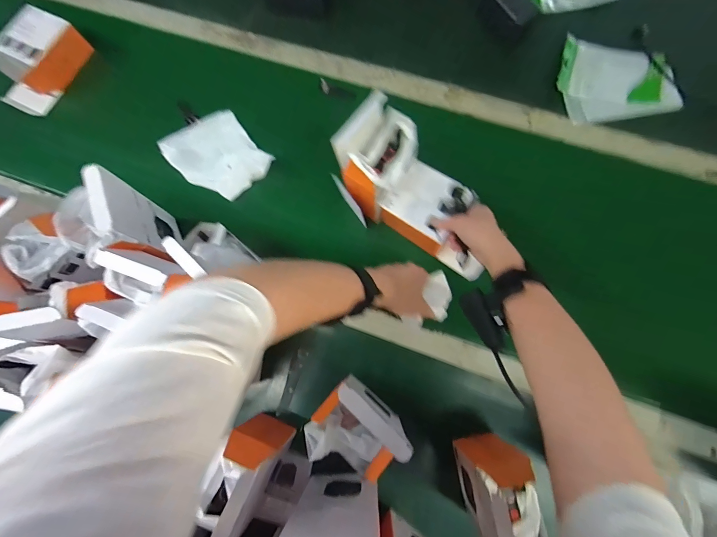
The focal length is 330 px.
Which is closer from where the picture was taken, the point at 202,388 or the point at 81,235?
the point at 202,388

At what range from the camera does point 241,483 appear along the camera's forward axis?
0.33m

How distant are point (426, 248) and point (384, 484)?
14.28 inches

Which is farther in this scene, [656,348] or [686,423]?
[656,348]

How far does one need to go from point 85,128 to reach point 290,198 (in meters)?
0.55

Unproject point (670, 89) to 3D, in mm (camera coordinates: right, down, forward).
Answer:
(538, -308, 573)

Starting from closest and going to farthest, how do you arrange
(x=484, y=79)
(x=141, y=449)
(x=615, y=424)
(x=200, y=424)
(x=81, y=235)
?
1. (x=141, y=449)
2. (x=200, y=424)
3. (x=615, y=424)
4. (x=81, y=235)
5. (x=484, y=79)

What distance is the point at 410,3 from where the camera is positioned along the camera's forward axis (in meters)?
0.68

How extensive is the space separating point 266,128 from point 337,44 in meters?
0.23

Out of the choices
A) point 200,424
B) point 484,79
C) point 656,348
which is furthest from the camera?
point 484,79

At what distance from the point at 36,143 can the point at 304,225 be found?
25.11 inches

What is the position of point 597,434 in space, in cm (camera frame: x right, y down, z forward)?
(16.8, 11.6, 23.3)

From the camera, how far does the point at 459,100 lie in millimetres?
620

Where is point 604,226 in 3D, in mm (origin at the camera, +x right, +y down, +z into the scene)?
(603, -102, 815)

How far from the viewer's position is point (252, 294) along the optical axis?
0.706 feet

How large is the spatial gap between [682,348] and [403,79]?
69.6 centimetres

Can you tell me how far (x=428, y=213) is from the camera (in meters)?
0.50

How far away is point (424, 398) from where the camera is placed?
0.53 meters

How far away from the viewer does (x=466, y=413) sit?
1.680 feet

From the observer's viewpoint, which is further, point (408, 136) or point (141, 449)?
point (408, 136)

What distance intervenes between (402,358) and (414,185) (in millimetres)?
276

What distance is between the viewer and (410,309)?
453 millimetres

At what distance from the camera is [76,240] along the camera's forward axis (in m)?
0.45
